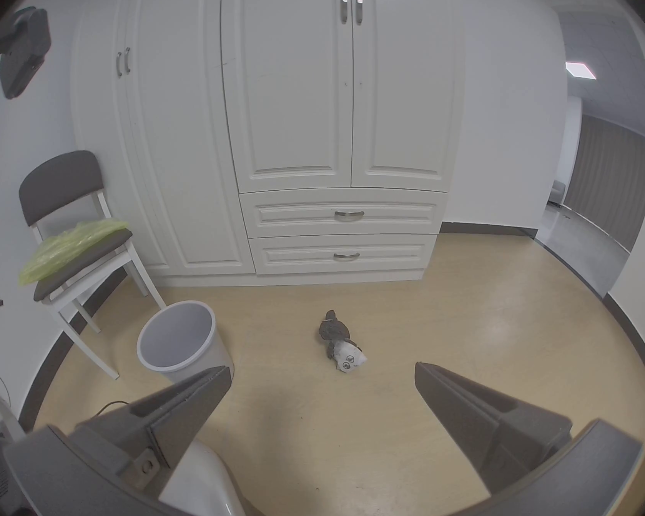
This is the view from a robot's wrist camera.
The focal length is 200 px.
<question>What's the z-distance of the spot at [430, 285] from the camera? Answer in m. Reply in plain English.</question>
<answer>The estimated depth of the spot at [430, 285] from the camera is 0.919 metres.</answer>
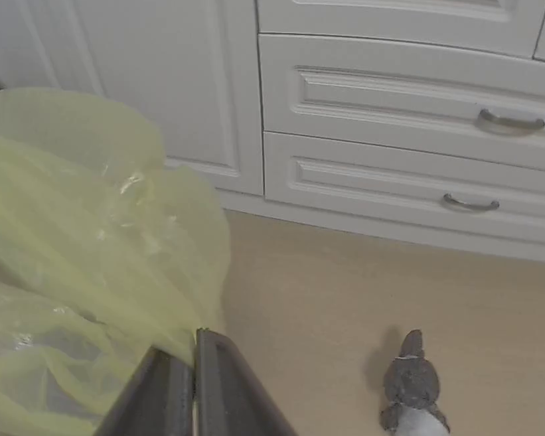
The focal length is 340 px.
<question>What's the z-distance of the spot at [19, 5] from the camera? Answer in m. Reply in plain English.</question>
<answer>The estimated depth of the spot at [19, 5] from the camera is 0.459 metres.</answer>
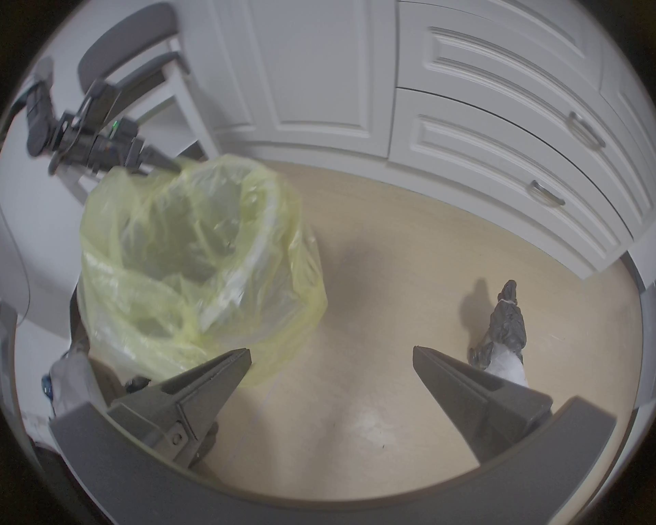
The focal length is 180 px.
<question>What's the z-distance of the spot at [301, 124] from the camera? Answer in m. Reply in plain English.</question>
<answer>The estimated depth of the spot at [301, 124] from the camera is 0.424 metres.</answer>
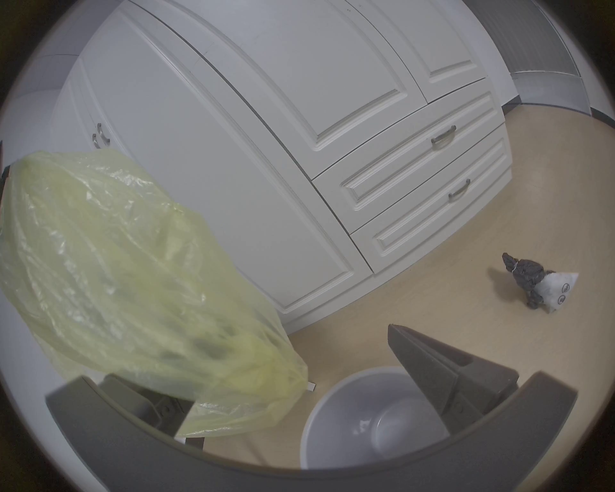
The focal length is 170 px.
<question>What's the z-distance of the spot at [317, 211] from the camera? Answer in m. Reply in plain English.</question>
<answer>The estimated depth of the spot at [317, 211] from the camera is 0.421 metres.</answer>
